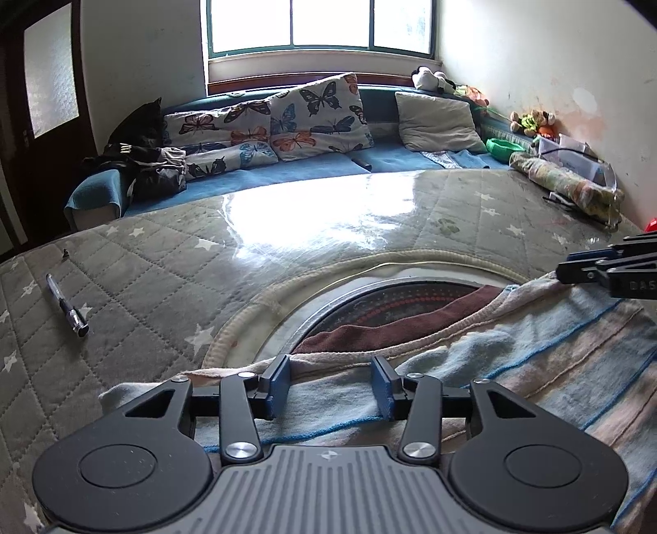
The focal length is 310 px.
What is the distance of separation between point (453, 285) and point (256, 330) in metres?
0.158

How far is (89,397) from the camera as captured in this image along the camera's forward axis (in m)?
0.147

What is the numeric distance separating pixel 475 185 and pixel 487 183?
0.104 feet

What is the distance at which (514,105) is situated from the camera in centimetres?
166.3

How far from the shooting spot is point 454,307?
20.5 cm

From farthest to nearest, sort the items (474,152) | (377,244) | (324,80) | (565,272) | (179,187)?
(474,152) > (324,80) > (179,187) > (377,244) > (565,272)

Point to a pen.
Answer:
(68, 310)

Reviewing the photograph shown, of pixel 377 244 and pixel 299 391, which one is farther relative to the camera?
pixel 377 244

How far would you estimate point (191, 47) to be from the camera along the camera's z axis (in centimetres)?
122.2

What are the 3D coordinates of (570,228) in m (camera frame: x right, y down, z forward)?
(0.342, -0.084, 0.325)

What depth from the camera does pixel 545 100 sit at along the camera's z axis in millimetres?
1369

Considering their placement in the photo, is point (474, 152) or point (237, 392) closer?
point (237, 392)

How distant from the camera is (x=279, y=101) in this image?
1.438 metres

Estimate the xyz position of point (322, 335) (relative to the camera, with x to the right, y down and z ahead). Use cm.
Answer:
(-0.5, 3.1, 19.1)

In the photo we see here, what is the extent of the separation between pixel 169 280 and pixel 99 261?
12.1 centimetres

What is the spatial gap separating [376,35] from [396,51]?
0.811 feet

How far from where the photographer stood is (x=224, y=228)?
0.302 meters

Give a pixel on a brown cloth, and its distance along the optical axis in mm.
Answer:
(396,335), 186 mm

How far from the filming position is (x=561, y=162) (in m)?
1.247
